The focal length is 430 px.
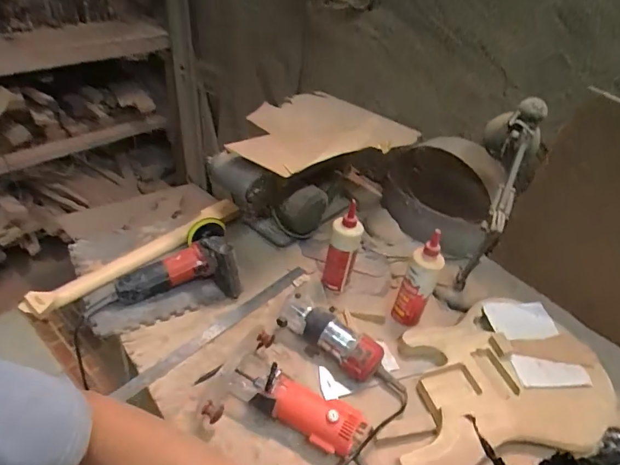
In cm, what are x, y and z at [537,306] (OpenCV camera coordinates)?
(52.8, 17.1, 98.8)

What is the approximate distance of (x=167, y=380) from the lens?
0.776 metres

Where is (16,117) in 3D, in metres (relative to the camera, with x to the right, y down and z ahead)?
(-0.991, -0.389, 1.440)

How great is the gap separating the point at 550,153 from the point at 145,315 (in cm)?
93.9

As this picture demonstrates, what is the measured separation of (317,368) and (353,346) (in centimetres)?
10.3

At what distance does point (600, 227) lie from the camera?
0.983 meters

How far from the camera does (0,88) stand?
1.294 m

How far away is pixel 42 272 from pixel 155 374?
1.164 meters

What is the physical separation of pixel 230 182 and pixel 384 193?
0.505m

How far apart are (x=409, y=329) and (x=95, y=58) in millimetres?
1234

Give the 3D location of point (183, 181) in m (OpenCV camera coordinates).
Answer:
(-0.620, -0.251, 2.085)

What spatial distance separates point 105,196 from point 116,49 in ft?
1.862

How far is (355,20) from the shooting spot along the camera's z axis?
1.401 metres

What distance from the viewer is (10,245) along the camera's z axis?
1.614 m

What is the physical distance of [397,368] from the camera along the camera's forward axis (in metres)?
0.870

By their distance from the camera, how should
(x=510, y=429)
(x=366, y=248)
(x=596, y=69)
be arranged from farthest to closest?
1. (x=366, y=248)
2. (x=596, y=69)
3. (x=510, y=429)

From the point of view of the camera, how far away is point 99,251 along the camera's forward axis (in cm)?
98.1

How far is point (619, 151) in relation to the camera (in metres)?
0.877

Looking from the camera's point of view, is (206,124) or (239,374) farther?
(206,124)

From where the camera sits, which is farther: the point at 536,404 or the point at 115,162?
the point at 115,162

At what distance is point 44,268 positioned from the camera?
65.36 inches

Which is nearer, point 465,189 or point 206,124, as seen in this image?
point 465,189

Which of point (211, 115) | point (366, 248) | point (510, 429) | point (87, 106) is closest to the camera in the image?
point (510, 429)
